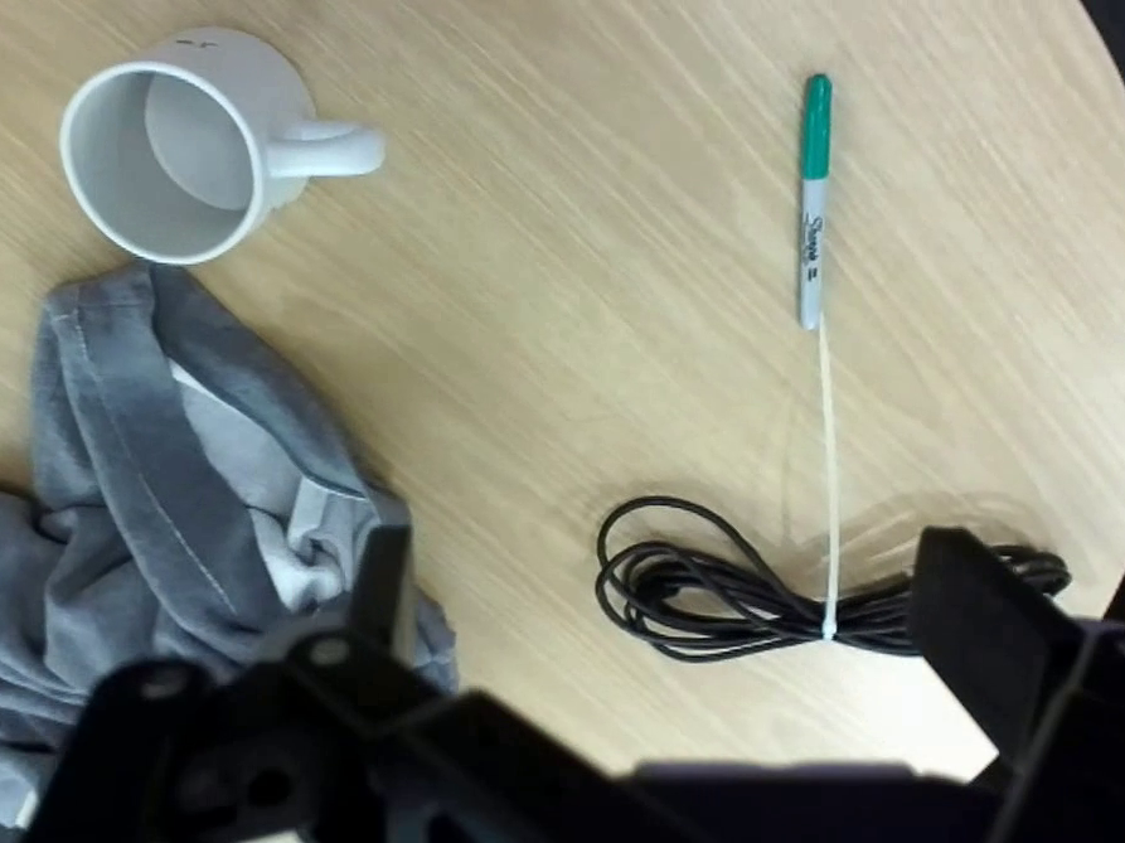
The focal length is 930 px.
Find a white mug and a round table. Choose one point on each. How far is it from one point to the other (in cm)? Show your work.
White mug: pixel (203, 151), depth: about 49.0 cm
Round table: pixel (529, 316), depth: about 53.7 cm
Difference across the image: about 19.2 cm
Depth difference = 53.7 - 49.0 = 4.7 cm
Distance = sqrt(difference across the image^2 + depth difference^2) = sqrt(19.2^2 + 4.7^2) = 19.8 cm
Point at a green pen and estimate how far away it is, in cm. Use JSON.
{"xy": [815, 203], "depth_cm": 49.4}
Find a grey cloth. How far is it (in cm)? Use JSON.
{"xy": [139, 505], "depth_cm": 55.0}
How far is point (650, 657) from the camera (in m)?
0.655
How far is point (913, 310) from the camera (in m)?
0.527
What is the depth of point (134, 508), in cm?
55.0
